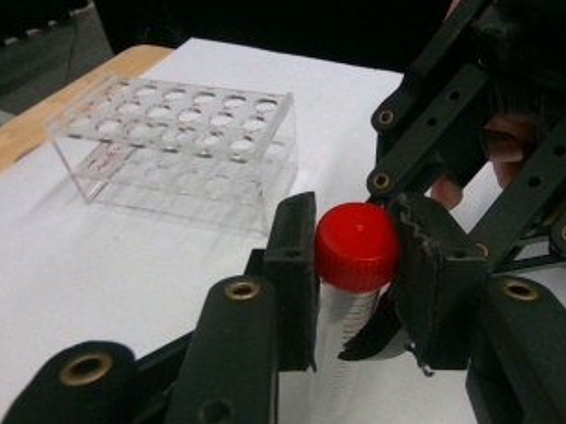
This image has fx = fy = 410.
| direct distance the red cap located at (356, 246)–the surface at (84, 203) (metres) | 0.300 |
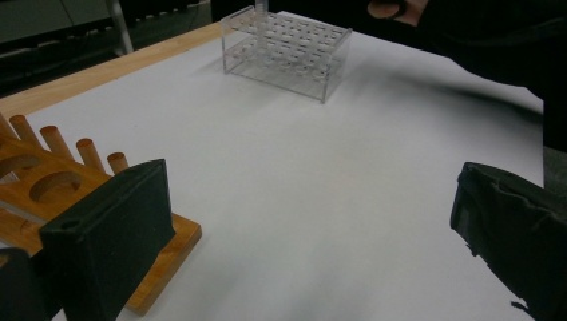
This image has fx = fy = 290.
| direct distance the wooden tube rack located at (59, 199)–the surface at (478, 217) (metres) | 0.178 |
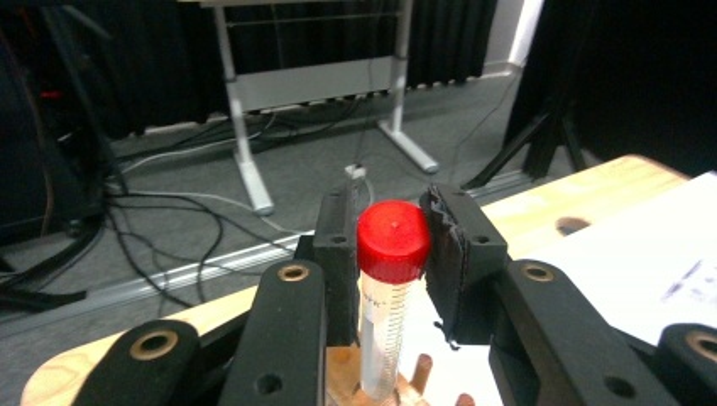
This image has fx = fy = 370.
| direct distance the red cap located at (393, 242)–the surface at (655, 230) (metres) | 0.463 |
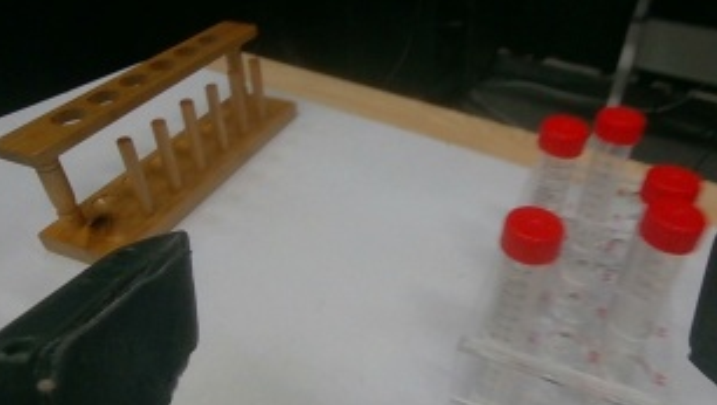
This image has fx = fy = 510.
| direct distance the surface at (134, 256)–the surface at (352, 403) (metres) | 0.207 |
